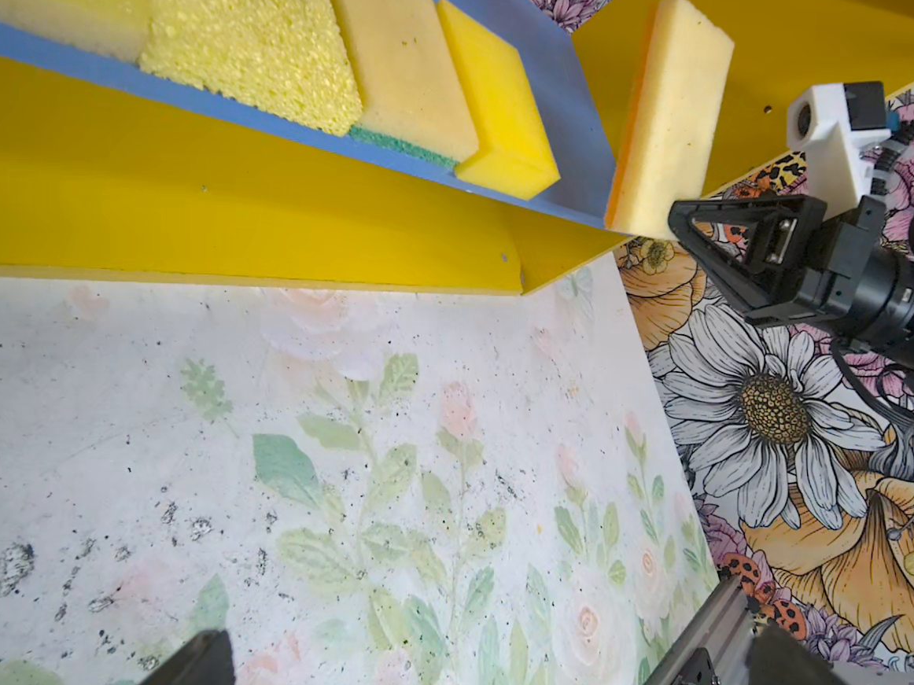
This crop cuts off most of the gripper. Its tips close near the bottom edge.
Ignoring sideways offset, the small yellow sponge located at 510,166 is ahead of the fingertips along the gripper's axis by 0.244 metres.
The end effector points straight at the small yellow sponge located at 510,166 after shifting 0.012 metres to the right and 0.046 metres up.
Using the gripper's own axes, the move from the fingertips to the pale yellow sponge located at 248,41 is 0.080 metres to the left, 0.097 metres up and 0.143 metres forward.
